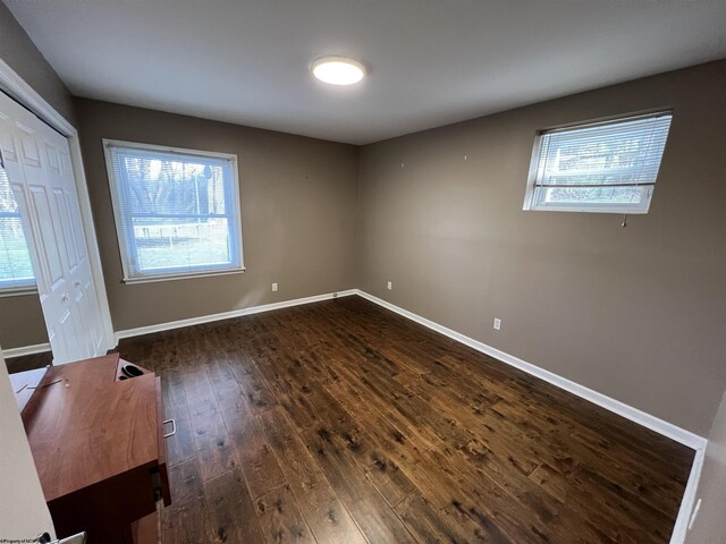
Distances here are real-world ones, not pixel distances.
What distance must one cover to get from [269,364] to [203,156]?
8.05 ft

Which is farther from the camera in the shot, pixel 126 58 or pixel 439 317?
pixel 439 317

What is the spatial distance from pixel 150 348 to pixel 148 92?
242 centimetres

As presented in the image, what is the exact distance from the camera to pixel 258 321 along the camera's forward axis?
380 centimetres

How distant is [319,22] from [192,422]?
8.54 feet

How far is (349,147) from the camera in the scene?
4488 mm

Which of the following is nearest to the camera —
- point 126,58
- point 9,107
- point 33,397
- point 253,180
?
point 33,397

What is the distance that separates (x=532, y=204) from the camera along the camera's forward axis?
269cm

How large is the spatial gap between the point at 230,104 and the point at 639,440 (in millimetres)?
4264

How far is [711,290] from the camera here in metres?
1.86

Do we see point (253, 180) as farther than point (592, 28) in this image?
Yes

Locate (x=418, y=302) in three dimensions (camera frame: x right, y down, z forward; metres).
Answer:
(0.74, 0.40, 3.90)

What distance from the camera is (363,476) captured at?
1.68 meters

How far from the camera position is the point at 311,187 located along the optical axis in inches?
166

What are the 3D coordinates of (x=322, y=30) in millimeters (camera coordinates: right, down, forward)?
(-217, -1307, 1574)

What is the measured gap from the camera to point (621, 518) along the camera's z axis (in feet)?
4.92

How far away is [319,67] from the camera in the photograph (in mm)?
1922

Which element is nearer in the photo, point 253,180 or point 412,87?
point 412,87

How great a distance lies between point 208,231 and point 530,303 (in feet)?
11.9

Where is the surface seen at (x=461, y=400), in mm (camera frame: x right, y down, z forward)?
(796, 1045, 2367)

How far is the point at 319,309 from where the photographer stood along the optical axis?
14.0 feet

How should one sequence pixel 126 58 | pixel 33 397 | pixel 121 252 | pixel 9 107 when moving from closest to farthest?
1. pixel 33 397
2. pixel 9 107
3. pixel 126 58
4. pixel 121 252

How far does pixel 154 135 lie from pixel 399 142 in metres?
2.81
